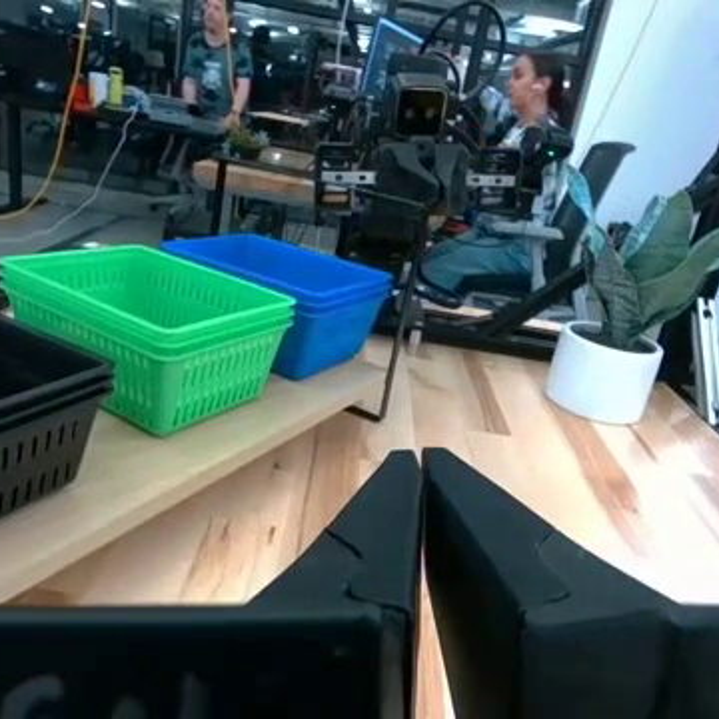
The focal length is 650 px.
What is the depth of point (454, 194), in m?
0.570
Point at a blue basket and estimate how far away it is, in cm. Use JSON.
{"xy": [332, 332], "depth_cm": 47.5}
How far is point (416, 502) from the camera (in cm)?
8.4
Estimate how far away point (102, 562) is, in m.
0.315
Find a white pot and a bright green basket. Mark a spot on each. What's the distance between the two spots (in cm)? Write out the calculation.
White pot: at (602, 378), depth ~ 60.9 cm
Bright green basket: at (234, 318), depth ~ 37.3 cm
Gap across the image ~ 30.4 cm
Depth gap = 60.9 - 37.3 = 23.6 cm
Straight-line distance = sqrt(gap across the image**2 + depth gap**2) = sqrt(30.4**2 + 23.6**2) = 38.5 cm
